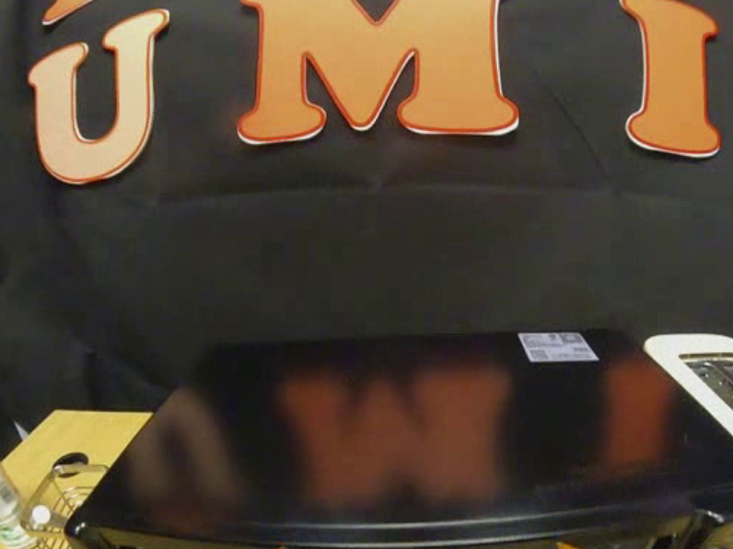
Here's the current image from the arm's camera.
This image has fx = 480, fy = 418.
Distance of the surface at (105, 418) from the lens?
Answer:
About 22.2 inches
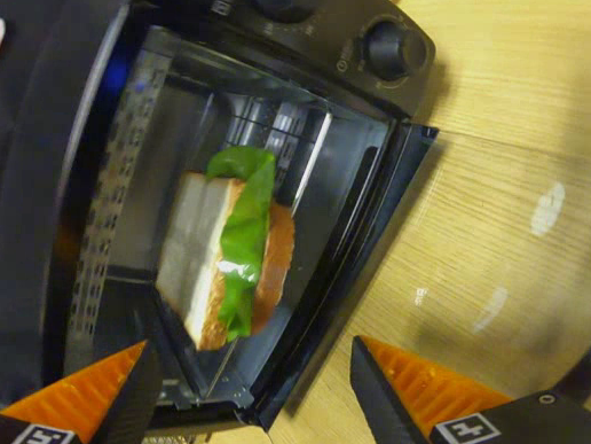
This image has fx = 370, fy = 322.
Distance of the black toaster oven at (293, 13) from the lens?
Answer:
About 5.1 inches
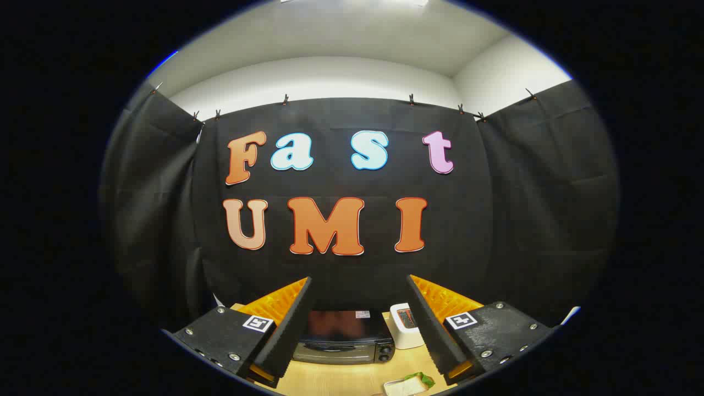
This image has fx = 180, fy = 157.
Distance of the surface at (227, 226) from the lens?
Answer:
About 31.9 inches
